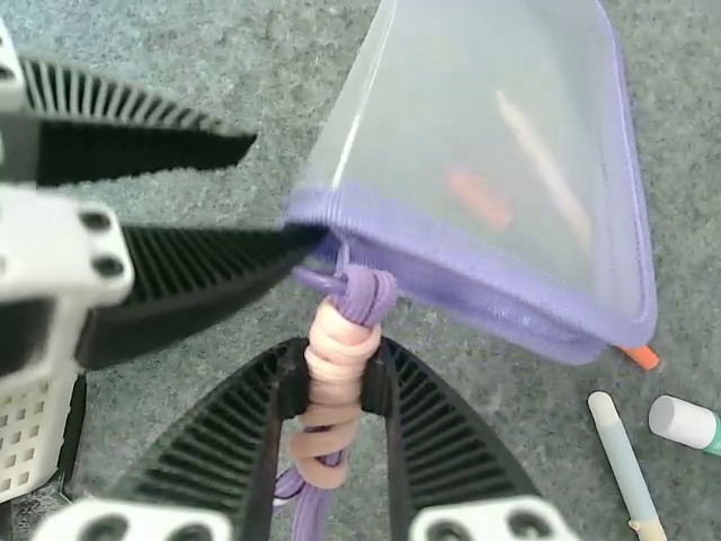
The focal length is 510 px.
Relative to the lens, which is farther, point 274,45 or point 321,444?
point 274,45

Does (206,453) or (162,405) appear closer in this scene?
(206,453)

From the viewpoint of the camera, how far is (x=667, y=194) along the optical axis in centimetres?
26.6

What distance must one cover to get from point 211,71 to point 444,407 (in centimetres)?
24.2

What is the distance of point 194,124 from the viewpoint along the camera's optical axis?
0.14 m

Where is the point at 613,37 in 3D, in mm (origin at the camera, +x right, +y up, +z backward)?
(139, 122, -275)

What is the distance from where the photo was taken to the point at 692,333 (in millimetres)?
259

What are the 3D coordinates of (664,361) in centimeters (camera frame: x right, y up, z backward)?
(15.5, -4.8, -25.7)

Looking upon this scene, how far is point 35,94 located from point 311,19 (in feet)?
0.67

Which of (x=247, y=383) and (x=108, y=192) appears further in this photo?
(x=108, y=192)

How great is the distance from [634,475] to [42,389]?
0.28 m

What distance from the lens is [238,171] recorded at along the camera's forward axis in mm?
271

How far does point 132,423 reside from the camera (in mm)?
258

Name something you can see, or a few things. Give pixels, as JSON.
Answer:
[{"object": "pale pencil", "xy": [543, 171]}]

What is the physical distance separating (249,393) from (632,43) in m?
0.28

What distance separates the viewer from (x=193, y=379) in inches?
10.20

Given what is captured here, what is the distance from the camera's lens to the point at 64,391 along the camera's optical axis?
247mm

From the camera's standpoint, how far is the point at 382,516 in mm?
250
